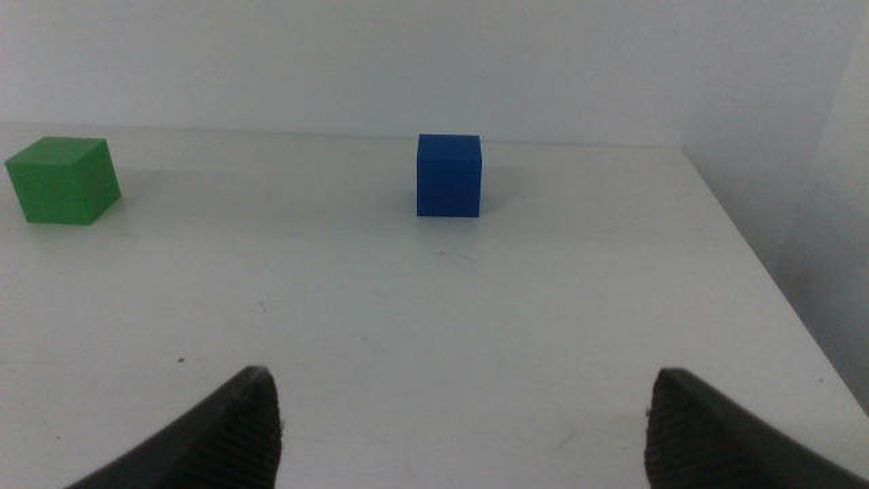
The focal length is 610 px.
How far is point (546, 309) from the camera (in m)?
0.39
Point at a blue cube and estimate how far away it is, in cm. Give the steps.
Position in the image: (448, 174)
Endpoints: (449, 135), (449, 216)
Size in the image = 216 − 135 = 81 px
True size ≈ 6.7 cm
Distance from the camera = focal length × true size / size in the image = 610 × 6.7 / 81 = 50.5 cm
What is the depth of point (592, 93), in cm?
61.1
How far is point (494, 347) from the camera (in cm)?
36.2
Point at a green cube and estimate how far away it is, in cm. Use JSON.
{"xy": [63, 178], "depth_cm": 45.6}
